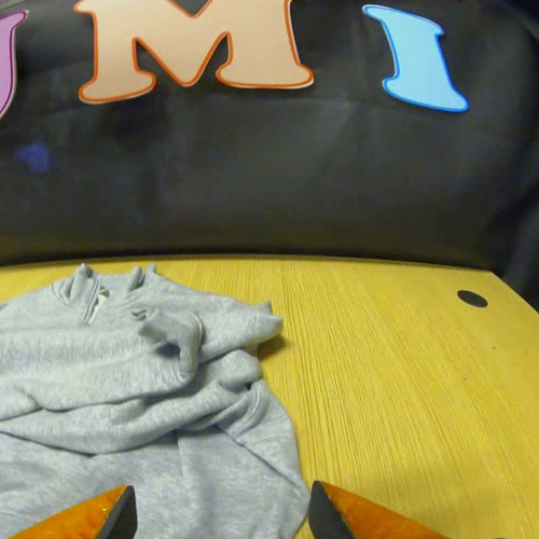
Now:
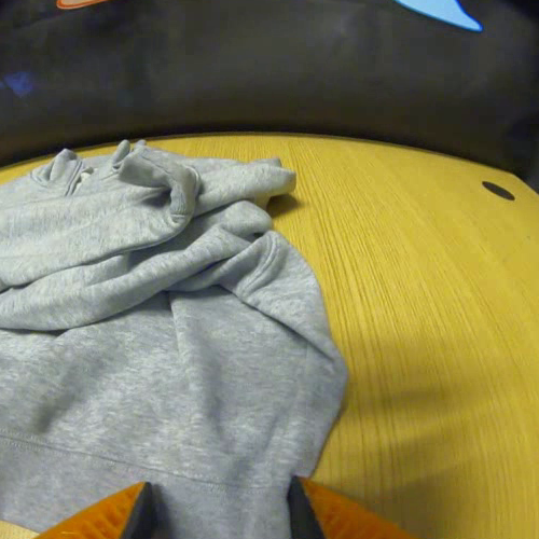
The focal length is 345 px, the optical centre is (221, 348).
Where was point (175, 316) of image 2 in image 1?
[180, 451]
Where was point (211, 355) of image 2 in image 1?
[207, 482]
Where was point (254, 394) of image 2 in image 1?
[240, 508]
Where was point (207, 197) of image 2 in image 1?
[208, 348]
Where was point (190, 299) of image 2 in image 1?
[192, 438]
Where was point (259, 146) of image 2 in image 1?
[254, 275]
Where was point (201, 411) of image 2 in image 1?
[198, 521]
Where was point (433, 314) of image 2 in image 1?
[389, 441]
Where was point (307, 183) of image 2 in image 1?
[294, 318]
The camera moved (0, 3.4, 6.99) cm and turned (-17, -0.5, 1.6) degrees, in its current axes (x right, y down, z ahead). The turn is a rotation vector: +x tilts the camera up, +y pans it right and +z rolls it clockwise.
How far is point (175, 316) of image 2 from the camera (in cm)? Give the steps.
In image 1: (180, 451)
Lens distortion: too large to triangulate
Estimated depth ≈ 20.6 cm
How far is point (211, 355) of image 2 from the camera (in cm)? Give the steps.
In image 1: (207, 482)
Lens distortion: too large to triangulate
Estimated depth ≈ 18.8 cm
